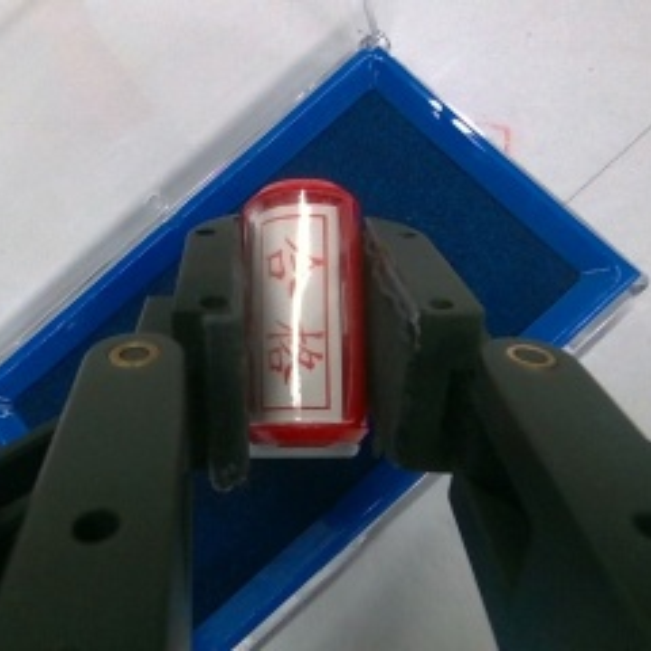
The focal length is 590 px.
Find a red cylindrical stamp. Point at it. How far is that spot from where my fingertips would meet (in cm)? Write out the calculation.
Where the fingertips would meet: pixel (286, 300), depth ≈ 10.8 cm
Red cylindrical stamp: pixel (302, 212), depth ≈ 10.6 cm
Forward = object depth - fingertip depth = 10.6 - 10.8 = -0.2 cm
Right of the fingertips ≈ 0.3 cm
Down from the fingertips ≈ -1.6 cm
Straight-line distance = sqrt(forward^2 + right^2 + down^2) = sqrt((-0.2)^2 + 0.3^2 + (-1.6)^2) = 1.6 cm
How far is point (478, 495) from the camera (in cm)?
8.0
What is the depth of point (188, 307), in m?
0.085
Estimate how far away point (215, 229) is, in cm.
11.0
